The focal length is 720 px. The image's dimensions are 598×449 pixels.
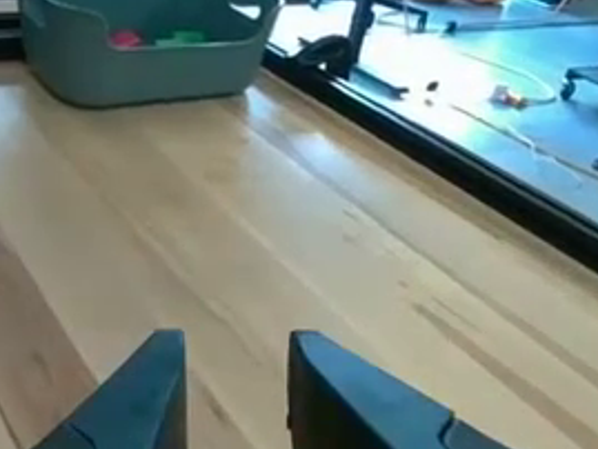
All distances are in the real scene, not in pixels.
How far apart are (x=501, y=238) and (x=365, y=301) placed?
0.444 feet

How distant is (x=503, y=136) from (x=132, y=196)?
278.9 centimetres

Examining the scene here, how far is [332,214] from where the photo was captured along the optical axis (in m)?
0.474

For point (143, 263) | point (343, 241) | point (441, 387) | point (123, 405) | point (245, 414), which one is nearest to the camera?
point (123, 405)

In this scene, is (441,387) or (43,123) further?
(43,123)

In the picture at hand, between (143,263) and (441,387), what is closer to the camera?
(441,387)

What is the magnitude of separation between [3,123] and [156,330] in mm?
246

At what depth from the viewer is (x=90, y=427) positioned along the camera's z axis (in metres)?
0.071

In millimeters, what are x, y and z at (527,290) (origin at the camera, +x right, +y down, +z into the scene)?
(129, 38, 444)

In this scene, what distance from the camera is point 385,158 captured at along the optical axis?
0.568 meters

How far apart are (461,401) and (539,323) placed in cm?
9.3

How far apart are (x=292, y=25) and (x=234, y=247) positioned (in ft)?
11.242

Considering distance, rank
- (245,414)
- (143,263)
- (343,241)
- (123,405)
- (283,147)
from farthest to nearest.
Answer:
(283,147), (343,241), (143,263), (245,414), (123,405)

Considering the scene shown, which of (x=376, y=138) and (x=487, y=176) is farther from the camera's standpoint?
(x=376, y=138)

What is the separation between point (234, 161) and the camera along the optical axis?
515 mm

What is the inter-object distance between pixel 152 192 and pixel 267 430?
20.1 cm

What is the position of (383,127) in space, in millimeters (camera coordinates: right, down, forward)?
(65, -78, 603)

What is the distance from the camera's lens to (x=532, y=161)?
2.886m

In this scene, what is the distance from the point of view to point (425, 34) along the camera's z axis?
13.635 feet

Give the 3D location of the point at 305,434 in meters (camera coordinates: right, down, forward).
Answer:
(0.001, 0.028, 0.096)

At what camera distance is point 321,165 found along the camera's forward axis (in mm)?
535

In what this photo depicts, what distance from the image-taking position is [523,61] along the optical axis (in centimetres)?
401.3

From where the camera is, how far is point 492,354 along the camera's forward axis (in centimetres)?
38.2
